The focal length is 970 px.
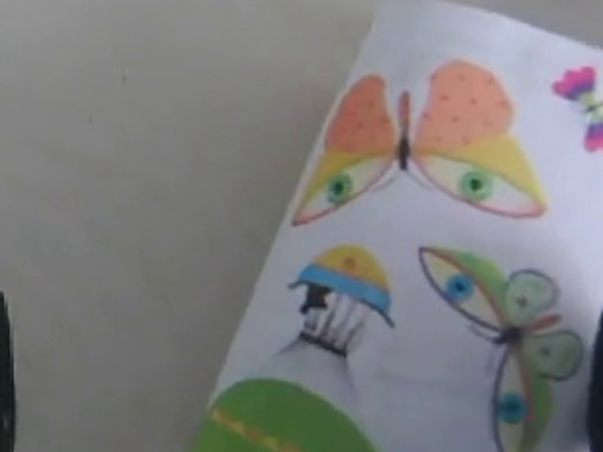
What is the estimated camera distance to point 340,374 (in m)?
0.135

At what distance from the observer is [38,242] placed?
20.4cm

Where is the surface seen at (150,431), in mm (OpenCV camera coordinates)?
(-29, 39, 196)

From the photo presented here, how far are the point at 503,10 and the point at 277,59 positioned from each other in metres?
0.072

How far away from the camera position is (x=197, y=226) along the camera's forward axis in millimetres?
202

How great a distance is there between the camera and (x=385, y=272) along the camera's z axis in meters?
0.136

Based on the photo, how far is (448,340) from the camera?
0.133m

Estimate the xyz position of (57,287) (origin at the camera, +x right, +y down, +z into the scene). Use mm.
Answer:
(-50, 12, 202)

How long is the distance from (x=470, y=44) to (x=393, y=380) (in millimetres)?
49

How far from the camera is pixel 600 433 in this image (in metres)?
0.111

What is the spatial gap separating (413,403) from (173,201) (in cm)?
8.7

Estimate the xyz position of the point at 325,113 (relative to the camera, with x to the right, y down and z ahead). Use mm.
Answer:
(5, -24, 205)

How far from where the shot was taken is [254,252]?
0.200 meters

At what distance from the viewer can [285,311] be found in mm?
140

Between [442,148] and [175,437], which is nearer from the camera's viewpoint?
[442,148]

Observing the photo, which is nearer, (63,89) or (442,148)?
(442,148)

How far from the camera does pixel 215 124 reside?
205 millimetres

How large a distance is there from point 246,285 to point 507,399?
7.8cm

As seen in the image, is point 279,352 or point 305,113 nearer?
point 279,352

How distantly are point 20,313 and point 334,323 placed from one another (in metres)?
0.045

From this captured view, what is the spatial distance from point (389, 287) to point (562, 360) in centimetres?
2.4
